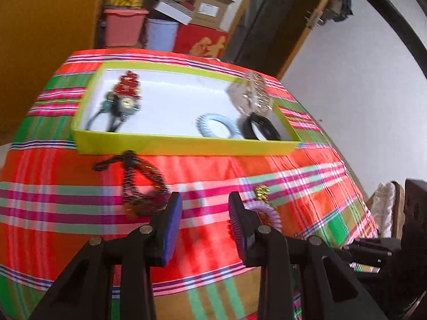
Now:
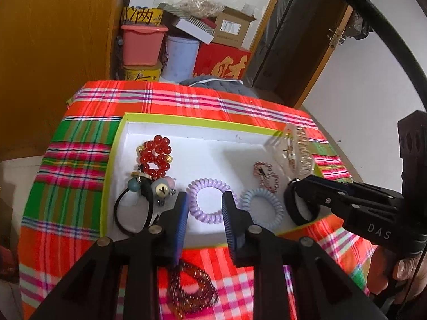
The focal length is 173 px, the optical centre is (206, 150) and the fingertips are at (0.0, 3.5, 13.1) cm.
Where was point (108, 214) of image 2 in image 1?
[82, 126]
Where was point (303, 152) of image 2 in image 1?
[259, 92]
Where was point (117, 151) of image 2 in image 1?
[94, 88]
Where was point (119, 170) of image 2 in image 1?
[95, 100]
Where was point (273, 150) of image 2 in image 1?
[234, 95]
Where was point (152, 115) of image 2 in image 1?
[126, 61]
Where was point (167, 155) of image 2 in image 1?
[137, 88]
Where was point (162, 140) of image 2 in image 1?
[133, 75]
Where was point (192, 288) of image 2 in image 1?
[145, 188]
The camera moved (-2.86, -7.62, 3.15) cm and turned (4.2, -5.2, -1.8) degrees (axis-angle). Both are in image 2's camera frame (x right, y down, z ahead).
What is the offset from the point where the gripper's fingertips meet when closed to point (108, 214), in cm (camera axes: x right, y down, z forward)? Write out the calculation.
Same point in image 1: (82, 126)
Lens distortion: too large to triangulate
Depth by eye ≈ 12.1 cm
Right of the camera ≈ -8.2 cm
Down from the camera ≈ 5.4 cm
From the fingertips = (right, down, depth) - fingertips = (-8.2, 5.4, 12.1) - (0.0, 3.5, 13.1) = (-8.2, 1.9, -1.0) cm
Would the fingertips close on that exact spot? no
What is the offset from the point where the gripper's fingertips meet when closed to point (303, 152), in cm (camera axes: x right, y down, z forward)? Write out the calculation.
Same point in image 1: (259, 92)
Lens distortion: too large to triangulate
Depth by eye ≈ 22.5 cm
Right of the camera ≈ 14.3 cm
Down from the camera ≈ 0.3 cm
From the fingertips = (right, down, depth) - fingertips = (14.3, 0.3, 22.5) - (0.0, 3.5, 13.1) = (14.3, -3.2, 9.4) cm
Would the fingertips close on that exact spot? no
